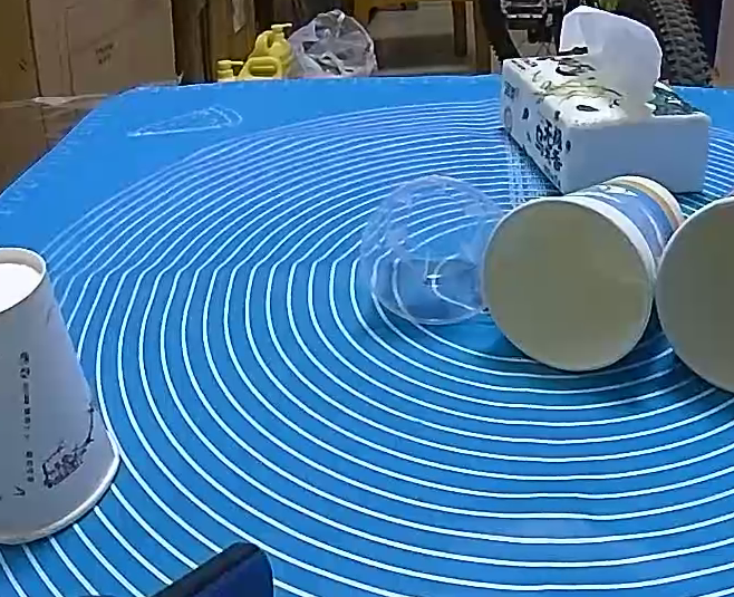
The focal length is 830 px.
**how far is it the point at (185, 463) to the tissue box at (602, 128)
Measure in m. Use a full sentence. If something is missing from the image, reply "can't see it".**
A string stretched from the point at (185, 463) to the tissue box at (602, 128) would measure 0.287 m.

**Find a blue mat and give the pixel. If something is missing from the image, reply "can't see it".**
(548, 521)

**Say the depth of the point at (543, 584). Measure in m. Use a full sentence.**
The camera is separated from the point at (543, 584) by 0.235 m.

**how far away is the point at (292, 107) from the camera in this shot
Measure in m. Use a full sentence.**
In this image, the depth of the point at (292, 107) is roughly 0.636 m.

